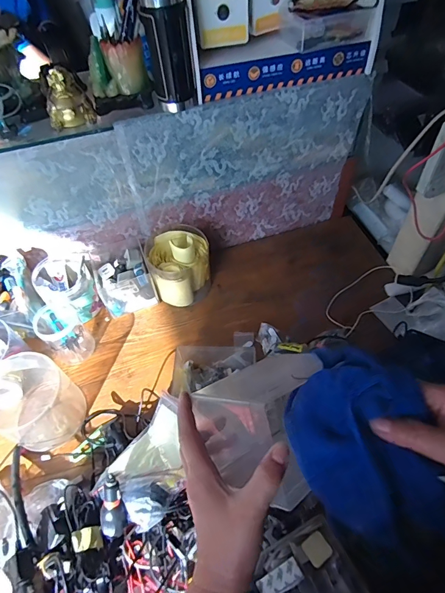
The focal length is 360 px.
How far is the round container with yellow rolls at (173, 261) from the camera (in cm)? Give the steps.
Edge pixels: (177, 226), (177, 307)
Real size: about 17.1 cm
Size in the image = 307 - 226 = 81 px
Depth = focal length * real size / size in the image = 360 * 17.1 / 81 = 76.0 cm
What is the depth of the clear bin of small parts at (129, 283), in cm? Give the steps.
Edge pixels: (111, 245), (135, 312)
Real size: about 15.0 cm
Size in the image = sqrt((135 - 111)^2 + (312 - 245)^2) = 71 px
Depth = focal length * real size / size in the image = 360 * 15.0 / 71 = 76.1 cm
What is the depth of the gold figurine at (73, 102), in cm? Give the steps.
Edge pixels: (58, 65), (71, 129)
Real size: about 10.2 cm
Size in the image = sqrt((71 - 58)^2 + (129 - 65)^2) = 65 px
Depth = focal length * real size / size in the image = 360 * 10.2 / 65 = 56.5 cm
